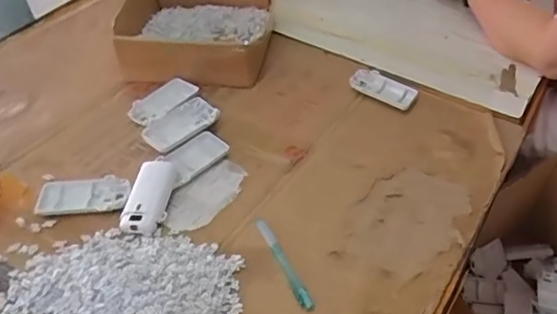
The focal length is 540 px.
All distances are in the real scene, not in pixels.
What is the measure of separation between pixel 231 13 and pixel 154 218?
1.305 feet

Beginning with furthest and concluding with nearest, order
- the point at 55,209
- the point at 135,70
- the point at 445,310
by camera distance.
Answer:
the point at 135,70, the point at 55,209, the point at 445,310

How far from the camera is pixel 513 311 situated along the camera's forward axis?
0.80 metres

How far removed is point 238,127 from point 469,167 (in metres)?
0.30

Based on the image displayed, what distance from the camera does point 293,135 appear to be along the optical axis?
2.311 feet

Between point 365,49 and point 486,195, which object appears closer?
point 486,195

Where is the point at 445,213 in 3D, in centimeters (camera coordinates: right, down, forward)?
(19.6, 6.6, 60.5)

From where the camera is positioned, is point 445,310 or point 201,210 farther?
point 201,210

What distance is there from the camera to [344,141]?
693 millimetres

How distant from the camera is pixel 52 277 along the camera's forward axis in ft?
1.83

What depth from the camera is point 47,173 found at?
2.215 feet

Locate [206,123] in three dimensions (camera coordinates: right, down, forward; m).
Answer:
(-0.085, -0.040, 0.694)

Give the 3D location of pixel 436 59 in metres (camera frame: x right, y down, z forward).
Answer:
(0.239, -0.146, 0.790)

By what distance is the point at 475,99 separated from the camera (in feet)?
2.42

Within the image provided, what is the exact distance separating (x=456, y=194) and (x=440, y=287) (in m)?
0.13

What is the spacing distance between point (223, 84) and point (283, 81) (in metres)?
0.08

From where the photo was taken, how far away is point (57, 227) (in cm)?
61.6

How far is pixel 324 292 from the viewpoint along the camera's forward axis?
0.54 metres

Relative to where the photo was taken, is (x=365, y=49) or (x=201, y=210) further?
(x=365, y=49)

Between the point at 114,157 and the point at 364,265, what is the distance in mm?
341

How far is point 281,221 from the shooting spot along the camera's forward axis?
600mm

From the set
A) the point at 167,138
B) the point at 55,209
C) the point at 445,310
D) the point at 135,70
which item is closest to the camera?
the point at 445,310
